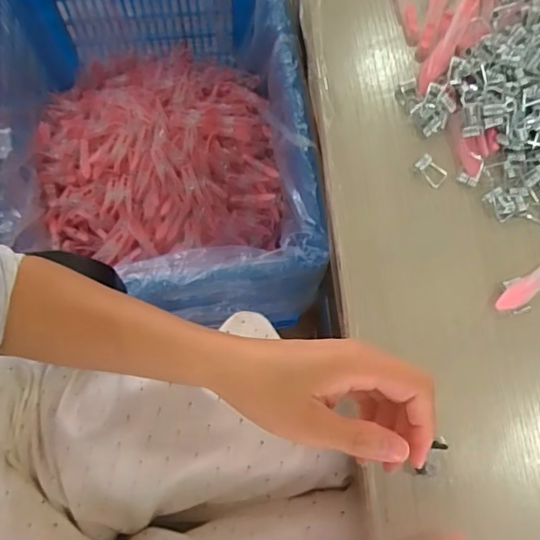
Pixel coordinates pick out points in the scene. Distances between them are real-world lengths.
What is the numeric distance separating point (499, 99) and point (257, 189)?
59.2 centimetres

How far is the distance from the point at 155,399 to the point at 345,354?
18.0cm

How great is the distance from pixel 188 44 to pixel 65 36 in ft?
0.829

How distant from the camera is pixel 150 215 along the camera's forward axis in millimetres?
863

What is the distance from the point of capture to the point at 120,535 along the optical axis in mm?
479

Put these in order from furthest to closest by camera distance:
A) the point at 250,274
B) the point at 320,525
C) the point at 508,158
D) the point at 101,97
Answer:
the point at 101,97 → the point at 250,274 → the point at 508,158 → the point at 320,525

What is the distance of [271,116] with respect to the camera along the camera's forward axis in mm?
928

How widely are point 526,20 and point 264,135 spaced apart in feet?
2.141

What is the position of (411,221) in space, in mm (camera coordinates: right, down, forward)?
(99, -34, 363)

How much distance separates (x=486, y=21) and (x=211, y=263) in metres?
0.432

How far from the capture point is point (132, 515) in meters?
0.442

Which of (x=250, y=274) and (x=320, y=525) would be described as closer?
(x=320, y=525)

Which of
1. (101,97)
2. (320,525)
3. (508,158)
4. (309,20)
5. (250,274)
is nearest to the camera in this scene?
(320,525)

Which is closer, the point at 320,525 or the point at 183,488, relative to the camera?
the point at 320,525

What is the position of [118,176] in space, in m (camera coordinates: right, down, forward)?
(-0.252, -0.155, 0.887)

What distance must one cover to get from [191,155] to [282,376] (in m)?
0.691

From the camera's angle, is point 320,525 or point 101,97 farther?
point 101,97

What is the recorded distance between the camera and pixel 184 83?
102.5 cm

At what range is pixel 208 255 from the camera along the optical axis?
0.724m

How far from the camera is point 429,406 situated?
0.835 ft

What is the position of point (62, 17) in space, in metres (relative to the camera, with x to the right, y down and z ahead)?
(-0.417, -0.506, 1.093)

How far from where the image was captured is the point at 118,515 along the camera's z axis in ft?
1.459

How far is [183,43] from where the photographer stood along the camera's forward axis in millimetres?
1165
